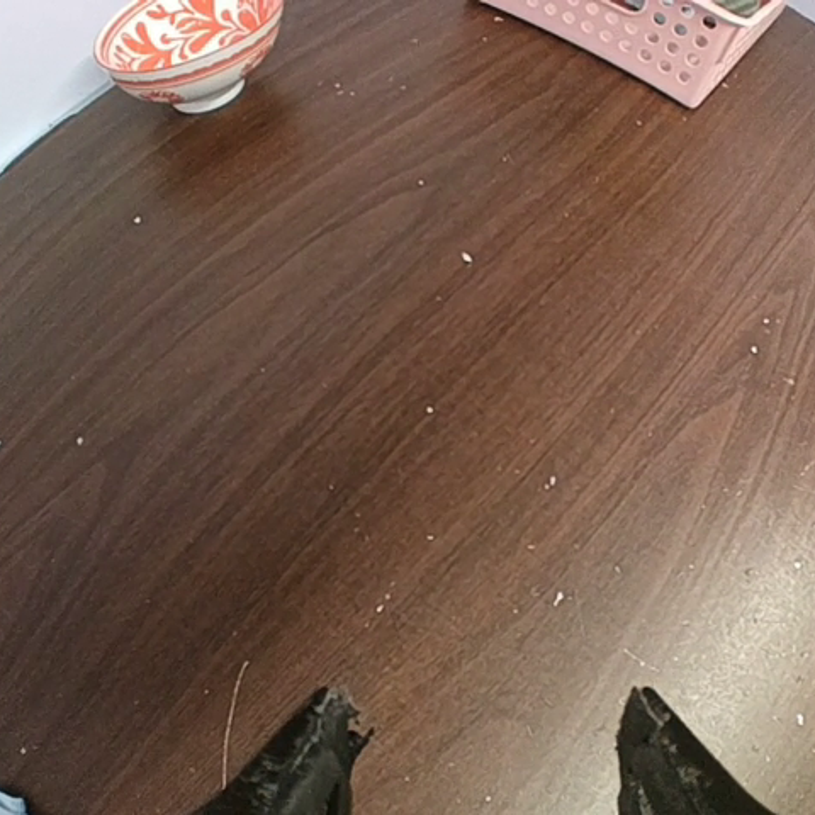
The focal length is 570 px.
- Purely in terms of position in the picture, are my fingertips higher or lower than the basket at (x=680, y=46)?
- Lower
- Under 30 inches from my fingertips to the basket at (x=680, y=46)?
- Yes
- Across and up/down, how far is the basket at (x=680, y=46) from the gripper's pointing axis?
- Right: 4.7 inches, then up: 7.2 inches
